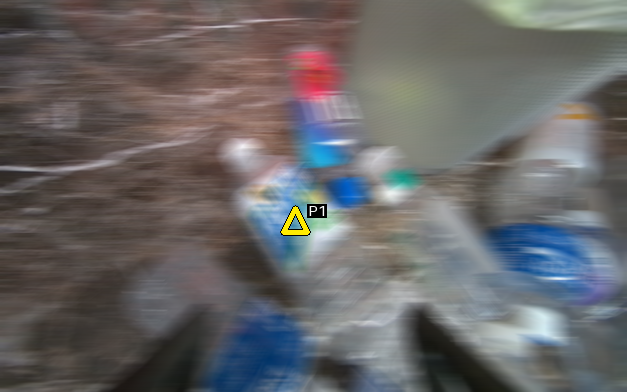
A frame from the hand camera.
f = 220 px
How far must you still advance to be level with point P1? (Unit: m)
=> ~0.081 m.
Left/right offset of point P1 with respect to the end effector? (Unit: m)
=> 0.008 m left.
